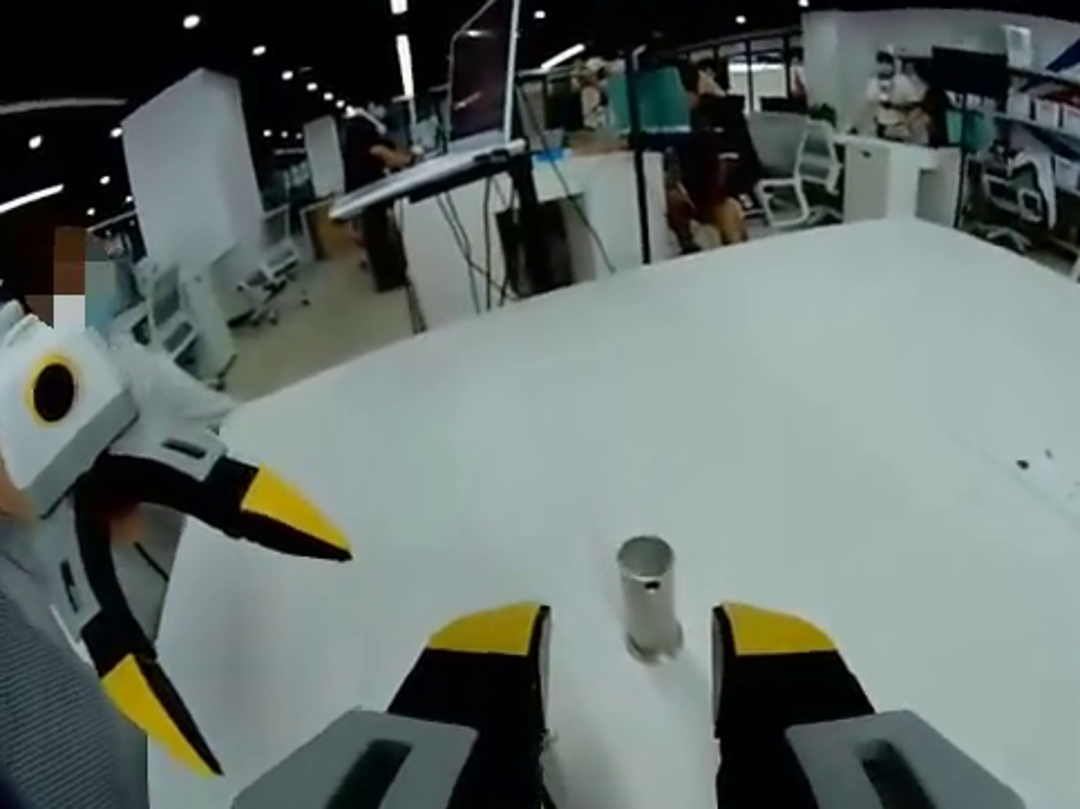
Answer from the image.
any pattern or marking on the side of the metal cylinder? Yes, there's a small dark spot on its side near the top.
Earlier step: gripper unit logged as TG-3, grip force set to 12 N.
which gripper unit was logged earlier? TG-3
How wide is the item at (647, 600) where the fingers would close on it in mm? 19 mm
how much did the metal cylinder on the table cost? can't tell from the photo
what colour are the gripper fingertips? yellow and black
